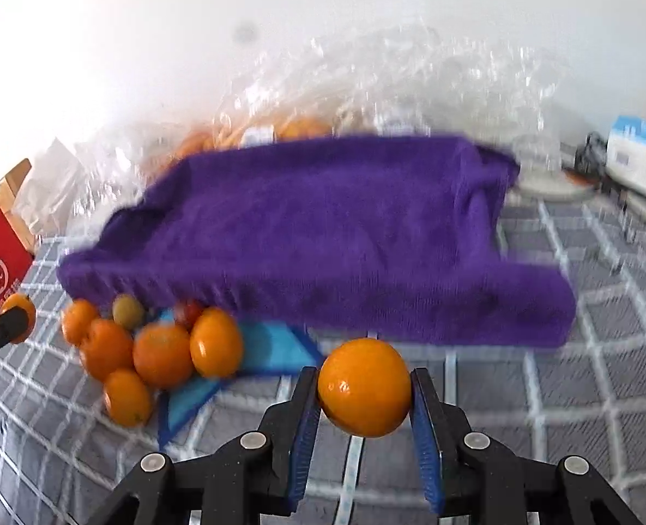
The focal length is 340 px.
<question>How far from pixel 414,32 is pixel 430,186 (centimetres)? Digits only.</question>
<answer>24.8</answer>
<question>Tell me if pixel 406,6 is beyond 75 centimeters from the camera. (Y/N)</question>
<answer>N.</answer>
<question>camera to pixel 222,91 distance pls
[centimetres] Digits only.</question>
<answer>48.1</answer>
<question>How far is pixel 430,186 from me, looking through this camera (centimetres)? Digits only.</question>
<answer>27.7</answer>
